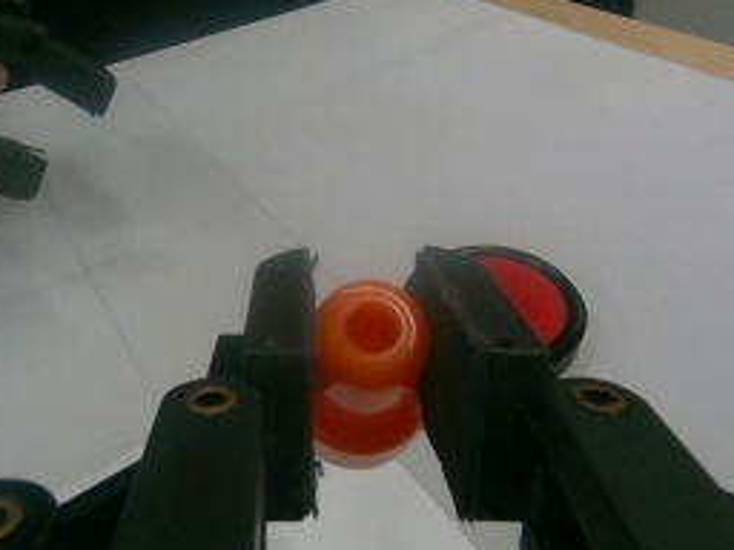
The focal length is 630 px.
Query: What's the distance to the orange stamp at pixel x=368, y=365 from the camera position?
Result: The orange stamp at pixel x=368, y=365 sits about 9.0 cm away.
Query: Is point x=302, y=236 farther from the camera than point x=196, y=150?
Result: nope
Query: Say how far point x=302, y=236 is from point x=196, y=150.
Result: My estimate is 11.2 cm.
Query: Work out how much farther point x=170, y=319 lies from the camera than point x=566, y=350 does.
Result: It's 3.6 cm deeper.
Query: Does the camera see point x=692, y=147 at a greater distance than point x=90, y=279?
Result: yep
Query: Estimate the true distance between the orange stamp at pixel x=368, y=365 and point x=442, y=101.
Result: The distance is about 33.8 cm.
